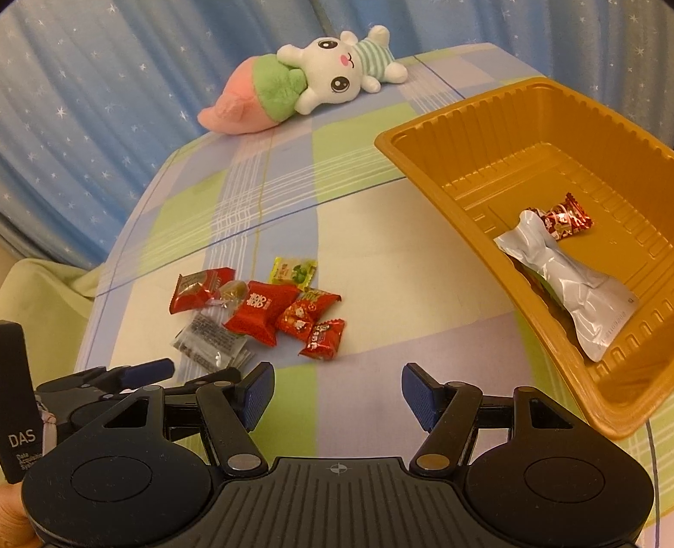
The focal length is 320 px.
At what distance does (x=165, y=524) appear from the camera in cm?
3.4

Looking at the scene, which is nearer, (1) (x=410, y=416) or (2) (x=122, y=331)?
(1) (x=410, y=416)

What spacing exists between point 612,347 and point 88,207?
4.334 feet

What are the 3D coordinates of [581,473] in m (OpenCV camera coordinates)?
(0.049, 0.039, 0.041)

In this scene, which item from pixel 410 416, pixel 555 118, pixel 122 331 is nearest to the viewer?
pixel 410 416

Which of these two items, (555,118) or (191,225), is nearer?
(555,118)

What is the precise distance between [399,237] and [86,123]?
0.924 meters

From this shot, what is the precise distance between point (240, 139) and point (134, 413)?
56.5 centimetres

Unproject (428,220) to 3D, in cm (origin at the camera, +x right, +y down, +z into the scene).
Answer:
(7.9, -4.6, 26.9)

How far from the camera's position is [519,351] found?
17.7cm

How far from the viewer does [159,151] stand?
758 millimetres

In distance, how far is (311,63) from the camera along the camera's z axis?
421 mm

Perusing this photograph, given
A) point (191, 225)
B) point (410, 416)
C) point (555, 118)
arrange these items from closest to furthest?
point (410, 416) → point (555, 118) → point (191, 225)

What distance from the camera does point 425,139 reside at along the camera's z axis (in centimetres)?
25.7

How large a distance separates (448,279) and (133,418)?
0.701 ft

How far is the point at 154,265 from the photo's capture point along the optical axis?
0.404 metres

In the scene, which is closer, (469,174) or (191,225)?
(469,174)

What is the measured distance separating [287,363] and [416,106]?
1.200 ft

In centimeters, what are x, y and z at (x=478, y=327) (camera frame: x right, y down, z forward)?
(9.4, 3.5, 19.8)

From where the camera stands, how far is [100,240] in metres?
0.991

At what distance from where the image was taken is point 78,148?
669 mm

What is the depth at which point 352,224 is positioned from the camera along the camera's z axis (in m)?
0.299

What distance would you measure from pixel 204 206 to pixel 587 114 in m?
0.486
